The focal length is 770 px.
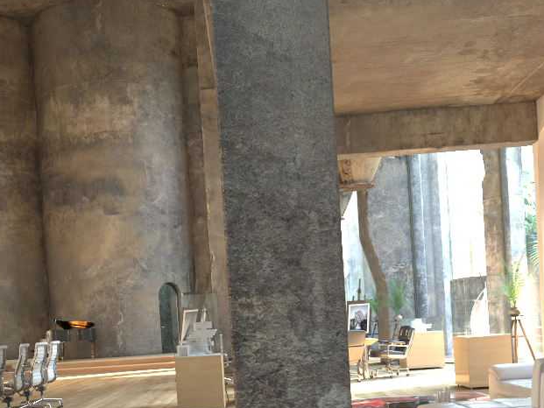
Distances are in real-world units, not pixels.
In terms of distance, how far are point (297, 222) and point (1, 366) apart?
678cm

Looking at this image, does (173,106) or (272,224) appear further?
(173,106)

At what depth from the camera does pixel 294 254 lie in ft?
9.75

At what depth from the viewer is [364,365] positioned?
13.2m

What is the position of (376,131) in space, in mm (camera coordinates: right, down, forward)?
(1406, -950, 10971)

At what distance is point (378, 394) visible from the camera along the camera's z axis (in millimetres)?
10537

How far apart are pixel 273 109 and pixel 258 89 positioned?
0.30ft

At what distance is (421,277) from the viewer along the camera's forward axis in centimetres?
2722

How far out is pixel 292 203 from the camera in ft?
9.85

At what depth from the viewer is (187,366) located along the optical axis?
9.52 m

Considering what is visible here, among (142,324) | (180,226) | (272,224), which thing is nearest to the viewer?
(272,224)

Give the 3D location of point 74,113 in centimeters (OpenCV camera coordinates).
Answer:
(-621, -282, 2478)

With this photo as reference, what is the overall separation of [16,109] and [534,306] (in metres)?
18.8

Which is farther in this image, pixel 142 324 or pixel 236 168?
pixel 142 324

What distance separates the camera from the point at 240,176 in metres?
3.01

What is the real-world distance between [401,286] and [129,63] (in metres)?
12.5

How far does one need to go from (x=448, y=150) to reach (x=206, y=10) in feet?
16.8

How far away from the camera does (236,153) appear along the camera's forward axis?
3.03 meters

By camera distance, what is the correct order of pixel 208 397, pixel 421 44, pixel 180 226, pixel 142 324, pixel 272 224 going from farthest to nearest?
pixel 180 226
pixel 142 324
pixel 208 397
pixel 421 44
pixel 272 224

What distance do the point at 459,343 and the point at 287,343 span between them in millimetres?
8560

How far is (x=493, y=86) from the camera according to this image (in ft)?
33.6

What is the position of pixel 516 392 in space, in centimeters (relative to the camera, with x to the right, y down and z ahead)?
(227, 174, 711)

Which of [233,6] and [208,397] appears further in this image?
[208,397]
